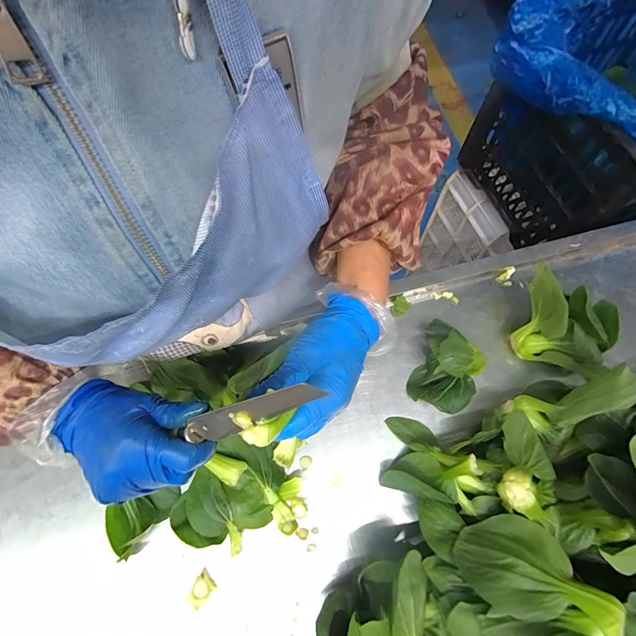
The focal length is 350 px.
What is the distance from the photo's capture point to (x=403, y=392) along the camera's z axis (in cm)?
40.8

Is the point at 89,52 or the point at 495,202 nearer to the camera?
the point at 89,52

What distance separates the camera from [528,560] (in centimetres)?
26.5

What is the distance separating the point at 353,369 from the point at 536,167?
589 mm

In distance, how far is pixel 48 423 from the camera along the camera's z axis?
24.8 centimetres

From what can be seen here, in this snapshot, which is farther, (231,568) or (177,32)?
(231,568)

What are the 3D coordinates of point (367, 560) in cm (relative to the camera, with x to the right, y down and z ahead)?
(4.9, 24.0, 34.6)

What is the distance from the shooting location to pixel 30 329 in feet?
0.674

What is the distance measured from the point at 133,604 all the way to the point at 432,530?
31.6 cm

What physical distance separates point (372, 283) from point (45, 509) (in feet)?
1.370

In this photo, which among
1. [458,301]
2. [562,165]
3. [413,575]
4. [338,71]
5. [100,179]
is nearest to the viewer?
[100,179]

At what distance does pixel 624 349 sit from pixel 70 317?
551mm

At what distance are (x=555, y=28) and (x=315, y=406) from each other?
0.657 m

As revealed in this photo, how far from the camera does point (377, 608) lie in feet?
0.974

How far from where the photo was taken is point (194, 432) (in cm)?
24.6

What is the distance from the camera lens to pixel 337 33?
0.176 metres

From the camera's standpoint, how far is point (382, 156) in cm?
29.2

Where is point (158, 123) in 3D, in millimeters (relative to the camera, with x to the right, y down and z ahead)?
(-70, -86, 154)

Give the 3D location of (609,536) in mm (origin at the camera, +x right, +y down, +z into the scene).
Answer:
(235, 176, 281)

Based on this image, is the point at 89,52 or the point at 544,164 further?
the point at 544,164

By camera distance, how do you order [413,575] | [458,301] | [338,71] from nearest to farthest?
[338,71] → [413,575] → [458,301]

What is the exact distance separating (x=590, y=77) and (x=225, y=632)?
0.776 meters

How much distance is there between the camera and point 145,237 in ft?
0.590
